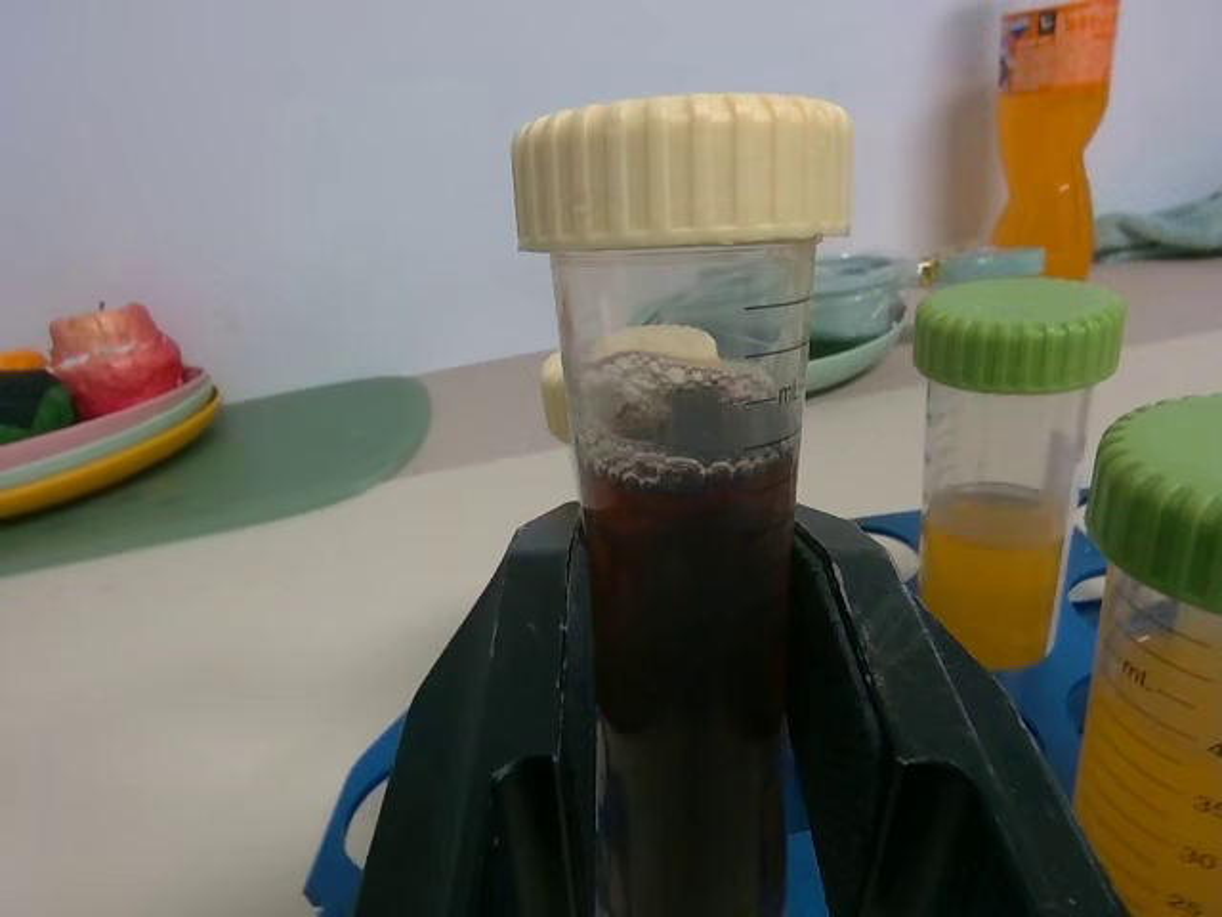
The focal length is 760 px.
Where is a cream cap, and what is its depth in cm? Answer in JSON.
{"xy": [669, 170], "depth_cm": 6.4}
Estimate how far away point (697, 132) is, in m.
0.06
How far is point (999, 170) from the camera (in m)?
0.54
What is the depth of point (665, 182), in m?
0.06
